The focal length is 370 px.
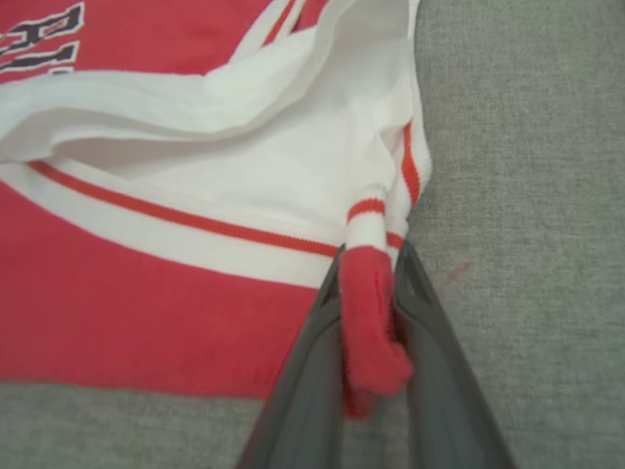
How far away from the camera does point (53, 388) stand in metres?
0.107

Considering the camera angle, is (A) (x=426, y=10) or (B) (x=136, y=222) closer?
(B) (x=136, y=222)

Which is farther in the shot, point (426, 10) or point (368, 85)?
point (426, 10)

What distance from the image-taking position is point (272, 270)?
0.103 meters

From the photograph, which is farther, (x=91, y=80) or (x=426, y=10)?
(x=426, y=10)

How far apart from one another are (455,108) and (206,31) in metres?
0.106

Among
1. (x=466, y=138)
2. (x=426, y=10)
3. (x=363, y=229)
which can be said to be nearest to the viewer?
(x=363, y=229)

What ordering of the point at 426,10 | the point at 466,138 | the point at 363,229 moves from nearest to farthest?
the point at 363,229 → the point at 466,138 → the point at 426,10

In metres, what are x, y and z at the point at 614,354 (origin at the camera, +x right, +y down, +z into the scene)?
(0.071, 0.029, 0.078)

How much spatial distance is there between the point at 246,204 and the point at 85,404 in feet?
0.218

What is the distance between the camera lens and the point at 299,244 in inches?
4.05

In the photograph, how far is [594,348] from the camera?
80 millimetres

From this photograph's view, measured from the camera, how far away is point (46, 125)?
0.106 metres

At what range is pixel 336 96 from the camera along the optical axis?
113 millimetres

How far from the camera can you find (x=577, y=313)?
83mm

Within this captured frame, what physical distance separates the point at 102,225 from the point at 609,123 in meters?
0.158

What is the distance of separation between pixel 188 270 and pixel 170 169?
3.2 centimetres

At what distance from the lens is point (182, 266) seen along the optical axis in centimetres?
11.0

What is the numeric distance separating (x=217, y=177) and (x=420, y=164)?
59mm

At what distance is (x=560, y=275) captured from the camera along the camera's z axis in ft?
0.287

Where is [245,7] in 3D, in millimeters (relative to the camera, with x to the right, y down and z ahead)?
(-28, -95, 155)

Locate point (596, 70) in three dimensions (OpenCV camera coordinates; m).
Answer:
(0.096, -0.055, 0.109)

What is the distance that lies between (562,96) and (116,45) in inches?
6.80
